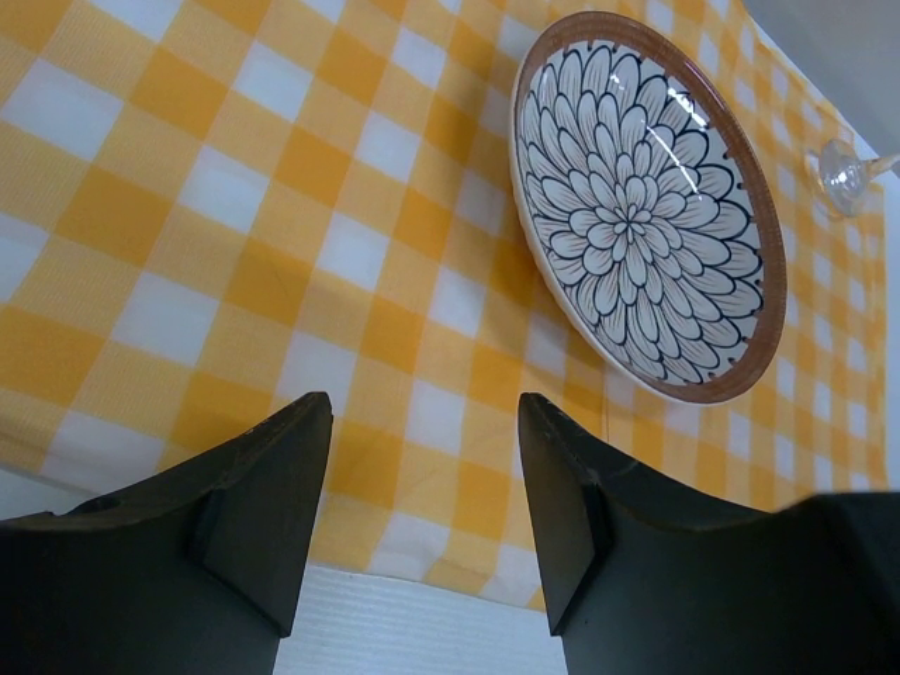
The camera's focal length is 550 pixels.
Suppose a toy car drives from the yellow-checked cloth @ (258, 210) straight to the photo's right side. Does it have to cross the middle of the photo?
Yes.
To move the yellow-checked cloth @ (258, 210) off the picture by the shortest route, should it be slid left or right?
Left.
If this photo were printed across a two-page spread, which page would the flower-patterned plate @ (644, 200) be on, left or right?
Right.
